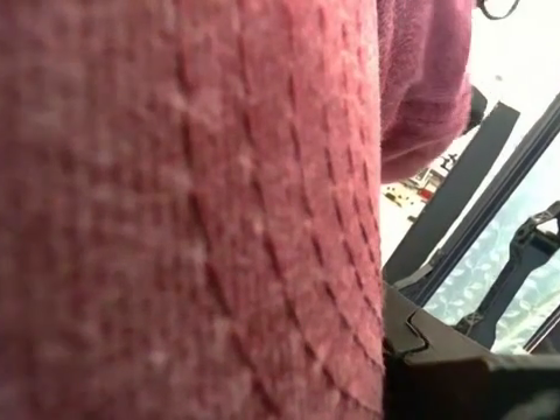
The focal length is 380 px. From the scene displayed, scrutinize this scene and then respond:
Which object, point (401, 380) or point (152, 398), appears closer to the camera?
point (152, 398)

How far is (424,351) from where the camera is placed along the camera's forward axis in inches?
2.31

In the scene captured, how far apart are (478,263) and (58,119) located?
2.764 m

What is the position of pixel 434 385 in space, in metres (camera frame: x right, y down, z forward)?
(0.020, 0.023, 0.047)

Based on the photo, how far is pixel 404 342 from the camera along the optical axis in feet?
0.204

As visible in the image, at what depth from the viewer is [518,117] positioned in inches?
91.18

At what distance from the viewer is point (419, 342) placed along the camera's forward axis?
0.062 meters

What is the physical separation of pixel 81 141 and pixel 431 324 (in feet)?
0.202

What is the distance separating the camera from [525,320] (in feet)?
6.932

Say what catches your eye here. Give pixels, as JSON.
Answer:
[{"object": "hat", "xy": [152, 210]}]

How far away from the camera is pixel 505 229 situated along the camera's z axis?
91.20 inches

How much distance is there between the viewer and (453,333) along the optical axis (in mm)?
64

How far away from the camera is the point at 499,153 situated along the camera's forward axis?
236.1 centimetres

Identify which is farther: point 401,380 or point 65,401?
point 401,380

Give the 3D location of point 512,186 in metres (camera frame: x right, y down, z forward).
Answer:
(0.401, -0.041, 0.620)
